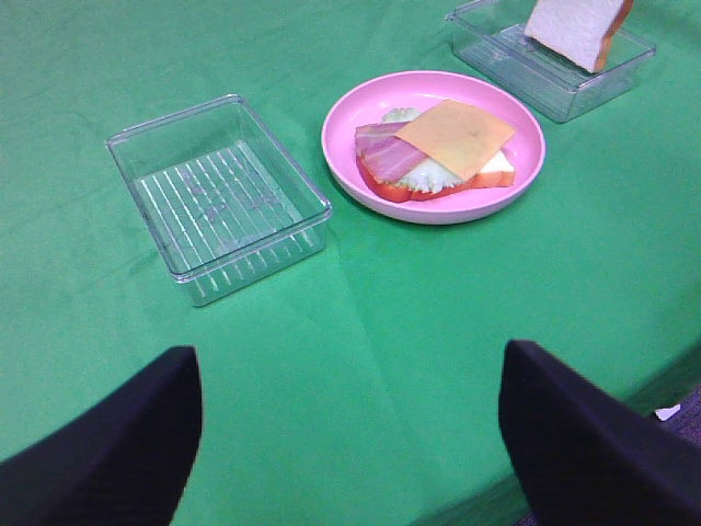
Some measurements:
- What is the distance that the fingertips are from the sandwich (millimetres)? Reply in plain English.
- Looks like 403 millimeters.
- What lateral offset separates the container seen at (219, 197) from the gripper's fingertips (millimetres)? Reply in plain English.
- Looks like 116 millimeters left.
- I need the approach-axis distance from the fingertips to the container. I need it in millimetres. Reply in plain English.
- It's 390 millimeters.
